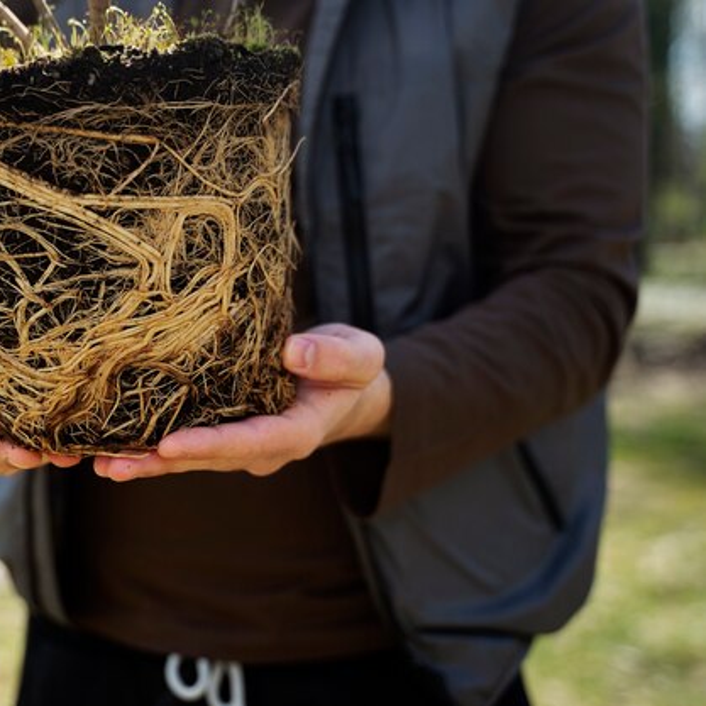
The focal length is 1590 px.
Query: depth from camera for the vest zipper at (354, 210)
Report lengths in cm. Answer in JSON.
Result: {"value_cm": 88.3}
